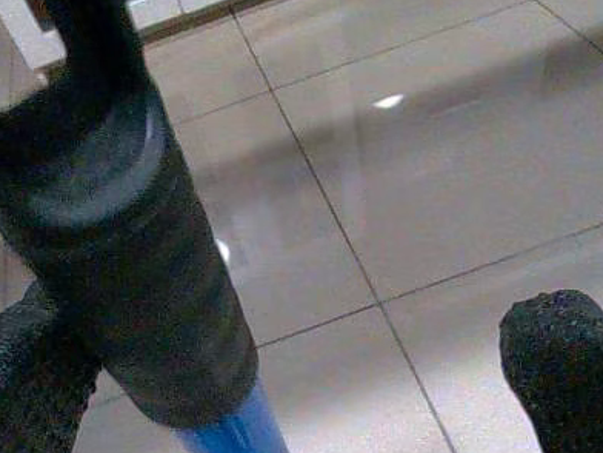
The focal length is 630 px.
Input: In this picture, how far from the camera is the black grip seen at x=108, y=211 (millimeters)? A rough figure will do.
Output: 61 mm
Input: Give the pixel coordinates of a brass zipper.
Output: No brass zipper in view, so I can't say.
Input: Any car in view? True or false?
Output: false
